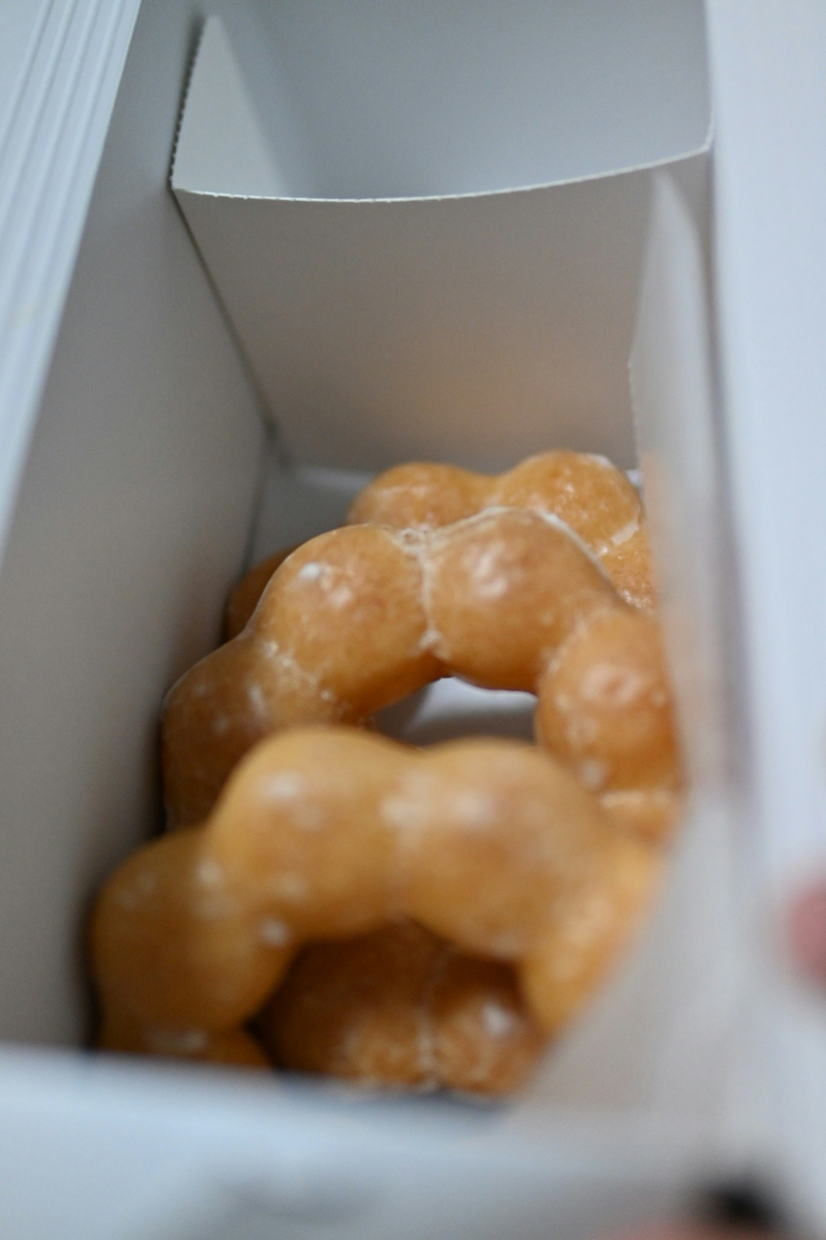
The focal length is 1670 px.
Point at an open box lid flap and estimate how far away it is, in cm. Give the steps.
Location: (414, 300)
Opposite edges: (172, 185), (626, 378)
Span in pixels = √((626 - 172)² + (378 - 185)²) = 493 px
Physical span ≈ 8.9 cm
Distance = focal length × physical span / span in pixels = 1670 × 8.9 / 493 = 30.1 cm
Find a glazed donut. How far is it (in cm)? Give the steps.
Location: (363, 877)
Opposite edges: (91, 931), (655, 852)
Span in pixels = √((655 - 91)² + (931 - 852)²) = 570 px
Physical span ≈ 7.3 cm
Distance = focal length × physical span / span in pixels = 1670 × 7.3 / 570 = 21.4 cm
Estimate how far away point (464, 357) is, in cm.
30.6
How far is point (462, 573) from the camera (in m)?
0.24
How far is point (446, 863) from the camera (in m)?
0.21
